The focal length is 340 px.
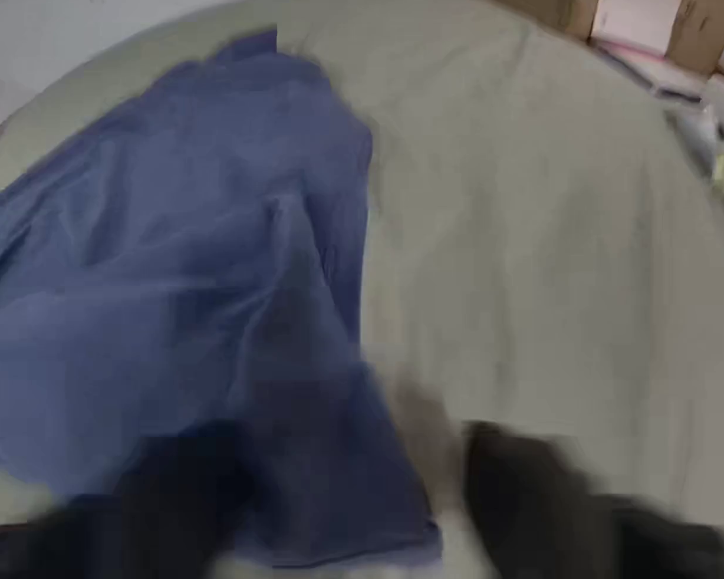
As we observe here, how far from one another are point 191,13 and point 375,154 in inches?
33.34

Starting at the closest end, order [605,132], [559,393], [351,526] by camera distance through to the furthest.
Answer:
1. [351,526]
2. [559,393]
3. [605,132]

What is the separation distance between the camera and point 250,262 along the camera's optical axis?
0.534ft

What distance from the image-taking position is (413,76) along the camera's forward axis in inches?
10.39

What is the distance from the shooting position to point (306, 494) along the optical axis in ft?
0.343

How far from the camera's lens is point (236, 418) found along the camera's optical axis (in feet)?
0.386

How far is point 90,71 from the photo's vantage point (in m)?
0.483

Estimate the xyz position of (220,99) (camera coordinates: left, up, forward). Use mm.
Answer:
(134, 182, 268)

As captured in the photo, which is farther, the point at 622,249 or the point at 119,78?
the point at 119,78

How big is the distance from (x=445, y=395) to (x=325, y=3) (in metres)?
0.638

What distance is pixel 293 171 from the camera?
0.197 m

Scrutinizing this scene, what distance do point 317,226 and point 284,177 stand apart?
4.7 cm

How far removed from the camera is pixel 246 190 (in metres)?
0.192

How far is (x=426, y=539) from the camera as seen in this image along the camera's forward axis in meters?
0.098

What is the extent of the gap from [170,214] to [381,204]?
132mm

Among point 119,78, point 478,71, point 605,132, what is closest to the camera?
point 605,132

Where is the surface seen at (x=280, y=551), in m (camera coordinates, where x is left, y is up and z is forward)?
(0.028, -0.094, 0.094)

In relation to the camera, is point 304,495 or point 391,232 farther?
point 391,232

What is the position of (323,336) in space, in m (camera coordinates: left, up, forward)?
(0.016, -0.020, 0.140)

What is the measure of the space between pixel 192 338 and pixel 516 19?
616 millimetres

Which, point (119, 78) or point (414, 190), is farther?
point (119, 78)

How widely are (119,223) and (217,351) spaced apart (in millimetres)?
143

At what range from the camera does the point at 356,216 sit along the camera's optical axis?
0.178 m
